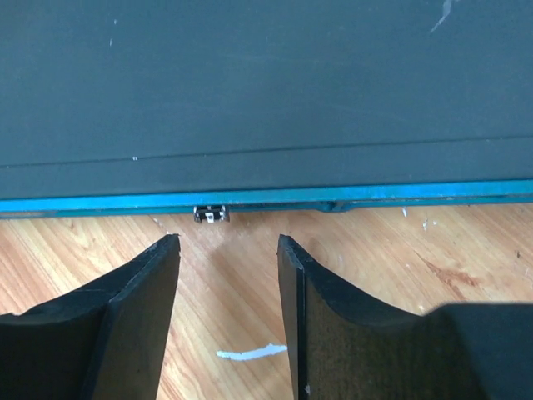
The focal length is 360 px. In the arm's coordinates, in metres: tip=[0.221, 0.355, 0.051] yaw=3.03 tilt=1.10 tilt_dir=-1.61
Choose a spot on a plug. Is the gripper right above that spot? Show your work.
Plug: pixel (211, 213)
Where the gripper would land: (239, 251)
Error right in the image ~ -0.007 m
Error up in the image ~ 0.012 m
Image right, in the arm's axes = (cos(yaw), sin(yaw)) = (cos(3.03), sin(3.03)) = (-0.994, 0.111)
Image up, in the arm's axes = (-sin(yaw), cos(yaw)) = (-0.111, -0.994)
Move = error right * image right + error up * image up = -0.007 * (-0.994, 0.111) + 0.012 * (-0.111, -0.994) = (0.006, -0.013) m
New position = tip + move = (0.221, 0.355) + (0.006, -0.013) = (0.227, 0.342) m
Length of the move = sqrt(0.006**2 + (-0.013)**2) = 0.014 m
Lined up (within 0.02 m)? 0.014 < 0.02, so yes
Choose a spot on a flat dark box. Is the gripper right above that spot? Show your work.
Flat dark box: pixel (241, 75)
Where the gripper would land: (239, 251)
Error right in the image ~ 0.008 m
Error up in the image ~ 0.068 m
Image right, in the arm's axes = (cos(yaw), sin(yaw)) = (cos(3.03), sin(3.03)) = (-0.994, 0.111)
Image up, in the arm's axes = (-sin(yaw), cos(yaw)) = (-0.111, -0.994)
Move = error right * image right + error up * image up = 0.008 * (-0.994, 0.111) + 0.068 * (-0.111, -0.994) = (-0.016, -0.067) m
New position = tip + move = (0.221, 0.355) + (-0.016, -0.067) = (0.205, 0.288) m
Length of the move = sqrt((-0.016)**2 + (-0.067)**2) = 0.069 m
Lined up (within 0.02 m)? 0.069 >= 0.02, so no
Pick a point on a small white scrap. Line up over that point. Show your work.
Small white scrap: pixel (251, 355)
Where the gripper would land: (239, 251)
Error right in the image ~ 0.006 m
Error up in the image ~ -0.050 m
Image right, in the arm's axes = (cos(yaw), sin(yaw)) = (cos(3.03), sin(3.03)) = (-0.994, 0.111)
Image up, in the arm's axes = (-sin(yaw), cos(yaw)) = (-0.111, -0.994)
Move = error right * image right + error up * image up = 0.006 * (-0.994, 0.111) + (-0.050) * (-0.111, -0.994) = (0.000, 0.050) m
New position = tip + move = (0.221, 0.355) + (0.000, 0.050) = (0.221, 0.405) m
Length of the move = sqrt(0.000**2 + 0.050**2) = 0.050 m
Lined up before moving (within 0.02 m)? 0.050 >= 0.02, so no
